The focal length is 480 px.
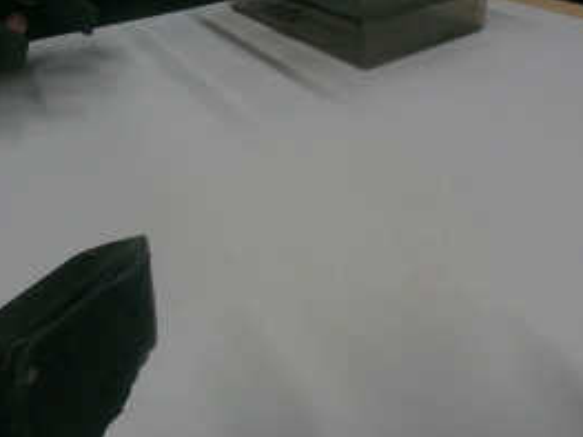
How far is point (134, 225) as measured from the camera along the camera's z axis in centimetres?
24.4

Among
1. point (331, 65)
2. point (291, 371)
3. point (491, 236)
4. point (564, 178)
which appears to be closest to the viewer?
point (291, 371)

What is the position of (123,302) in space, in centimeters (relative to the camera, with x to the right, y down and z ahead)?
(-2.6, 1.3, 7.9)

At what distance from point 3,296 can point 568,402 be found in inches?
8.77

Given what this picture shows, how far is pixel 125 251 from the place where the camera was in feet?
0.271

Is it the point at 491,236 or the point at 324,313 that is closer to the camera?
the point at 324,313

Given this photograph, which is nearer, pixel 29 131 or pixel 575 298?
pixel 575 298

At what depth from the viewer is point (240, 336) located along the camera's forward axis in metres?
0.182

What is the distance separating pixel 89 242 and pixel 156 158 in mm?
74

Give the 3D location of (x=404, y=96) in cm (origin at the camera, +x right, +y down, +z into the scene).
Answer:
(7.7, -8.2, 32.1)

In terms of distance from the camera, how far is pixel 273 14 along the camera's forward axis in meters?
0.445

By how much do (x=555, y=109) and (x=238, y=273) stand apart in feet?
0.734

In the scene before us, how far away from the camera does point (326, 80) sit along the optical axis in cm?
35.3

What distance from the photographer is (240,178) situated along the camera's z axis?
0.266 m

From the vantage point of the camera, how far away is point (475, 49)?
1.218 feet

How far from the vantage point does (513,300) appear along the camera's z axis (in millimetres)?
178

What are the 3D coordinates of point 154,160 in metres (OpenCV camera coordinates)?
(-0.079, -0.033, 0.289)

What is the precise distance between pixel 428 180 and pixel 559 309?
9.5cm

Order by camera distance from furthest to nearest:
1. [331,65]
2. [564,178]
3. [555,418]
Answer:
1. [331,65]
2. [564,178]
3. [555,418]

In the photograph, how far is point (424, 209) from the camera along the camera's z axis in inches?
8.94

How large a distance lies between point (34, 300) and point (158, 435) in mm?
104

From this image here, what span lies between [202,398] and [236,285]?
52mm

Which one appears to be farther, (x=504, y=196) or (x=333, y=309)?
(x=504, y=196)
